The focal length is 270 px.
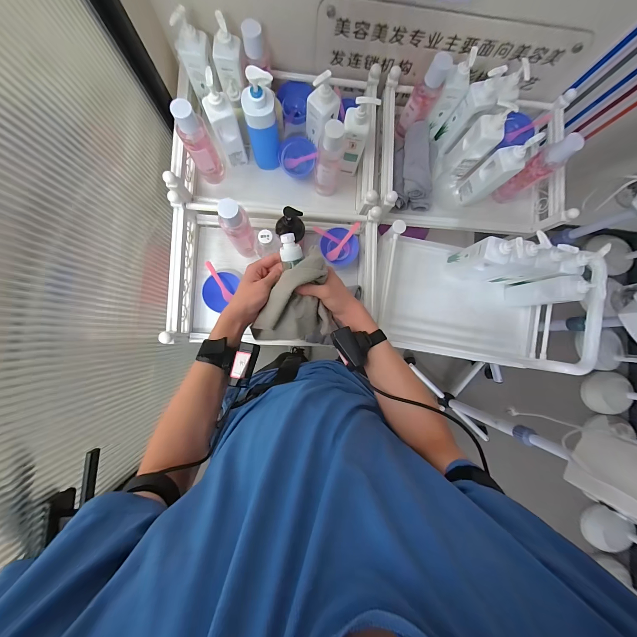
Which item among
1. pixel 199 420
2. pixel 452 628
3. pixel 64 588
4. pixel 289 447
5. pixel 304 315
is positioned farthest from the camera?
pixel 304 315

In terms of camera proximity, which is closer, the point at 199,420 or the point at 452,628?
the point at 452,628

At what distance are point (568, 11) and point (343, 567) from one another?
987 millimetres

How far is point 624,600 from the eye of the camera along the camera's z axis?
0.179 meters

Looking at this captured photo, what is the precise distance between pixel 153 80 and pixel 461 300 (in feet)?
2.965

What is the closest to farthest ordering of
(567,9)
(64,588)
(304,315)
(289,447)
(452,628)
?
1. (452,628)
2. (64,588)
3. (289,447)
4. (304,315)
5. (567,9)

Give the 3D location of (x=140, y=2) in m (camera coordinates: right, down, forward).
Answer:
(-0.337, -0.599, 0.519)

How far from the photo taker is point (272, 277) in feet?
1.517

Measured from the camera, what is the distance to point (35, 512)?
405mm

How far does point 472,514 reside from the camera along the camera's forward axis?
239mm

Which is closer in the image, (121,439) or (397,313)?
(121,439)

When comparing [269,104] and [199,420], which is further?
[269,104]

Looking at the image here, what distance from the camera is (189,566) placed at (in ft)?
0.617

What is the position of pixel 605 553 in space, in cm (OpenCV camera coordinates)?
(138.7, 113.9, 132.4)

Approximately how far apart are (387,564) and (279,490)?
97 mm

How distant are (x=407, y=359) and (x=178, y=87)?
1312mm

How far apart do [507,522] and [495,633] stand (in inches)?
4.15

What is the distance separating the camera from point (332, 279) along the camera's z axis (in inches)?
18.70

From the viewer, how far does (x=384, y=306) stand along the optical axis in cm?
70.4

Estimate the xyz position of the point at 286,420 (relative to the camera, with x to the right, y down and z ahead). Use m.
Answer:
(-0.037, 0.121, 0.323)

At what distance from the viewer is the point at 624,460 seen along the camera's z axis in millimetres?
569

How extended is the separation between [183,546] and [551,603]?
0.820 ft

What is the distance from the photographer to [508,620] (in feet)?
0.529
